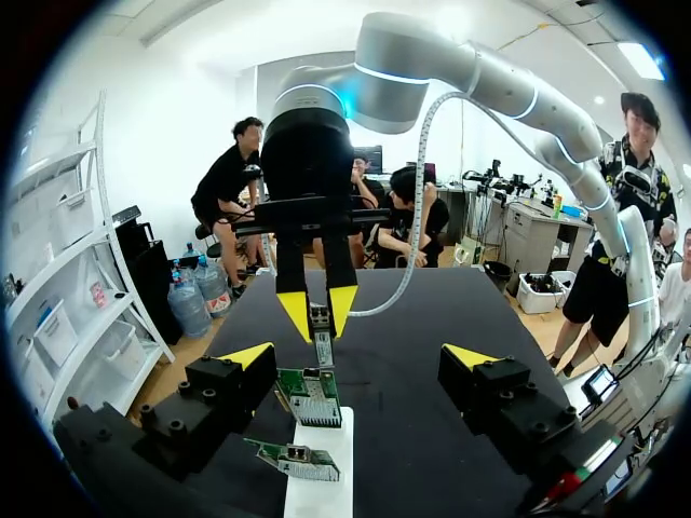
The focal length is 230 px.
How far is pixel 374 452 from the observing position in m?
0.220

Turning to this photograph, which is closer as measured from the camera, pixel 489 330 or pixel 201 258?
pixel 489 330

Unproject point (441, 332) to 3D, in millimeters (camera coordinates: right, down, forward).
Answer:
(168, 138, 417)

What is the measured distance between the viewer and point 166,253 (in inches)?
61.28

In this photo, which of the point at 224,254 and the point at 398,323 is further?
the point at 224,254

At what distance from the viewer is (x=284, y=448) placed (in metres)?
0.116

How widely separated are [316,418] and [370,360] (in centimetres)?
16.1

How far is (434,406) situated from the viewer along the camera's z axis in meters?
0.278

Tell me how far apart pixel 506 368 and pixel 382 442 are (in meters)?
0.263

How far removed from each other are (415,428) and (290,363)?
0.770 feet

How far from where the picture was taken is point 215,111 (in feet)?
6.389

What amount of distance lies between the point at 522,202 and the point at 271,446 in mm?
2528

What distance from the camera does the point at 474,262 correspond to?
190.0 centimetres

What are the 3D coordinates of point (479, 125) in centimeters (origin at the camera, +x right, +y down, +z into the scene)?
(157.6, -177.0, 219.8)

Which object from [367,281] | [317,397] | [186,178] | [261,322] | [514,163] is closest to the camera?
[317,397]

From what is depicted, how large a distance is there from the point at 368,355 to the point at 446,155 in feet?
9.163

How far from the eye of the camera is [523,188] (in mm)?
1593

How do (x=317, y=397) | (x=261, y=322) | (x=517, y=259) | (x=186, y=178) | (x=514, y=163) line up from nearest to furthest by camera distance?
1. (x=317, y=397)
2. (x=261, y=322)
3. (x=517, y=259)
4. (x=186, y=178)
5. (x=514, y=163)

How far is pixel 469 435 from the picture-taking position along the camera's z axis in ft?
0.727

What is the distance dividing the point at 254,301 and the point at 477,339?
0.517 m

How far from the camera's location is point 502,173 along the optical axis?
94.38 inches

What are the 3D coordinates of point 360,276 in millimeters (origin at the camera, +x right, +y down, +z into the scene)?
(9, 35, 619)
